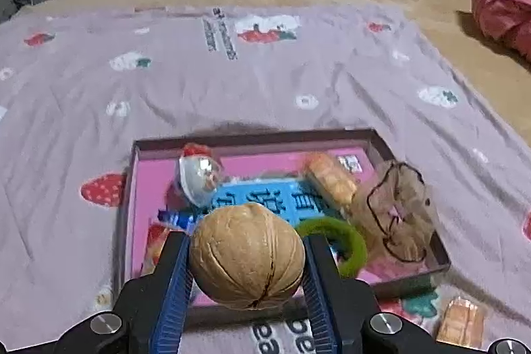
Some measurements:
With fake shallow focus locked on the nearest part of the scene, which of the tan walnut or the wrapped biscuit would look softer?
Answer: the wrapped biscuit
Someone ordered these by distance from the lens, farthest first: the tan walnut, then the wrapped biscuit. Is that correct or wrong?
Answer: wrong
From the camera's perspective, is 'to the left of the wrapped biscuit' a wrong description of where the tan walnut is?
Answer: no
Turned a quarter turn clockwise, would the wrapped biscuit sit above the tan walnut in the picture?
Answer: no
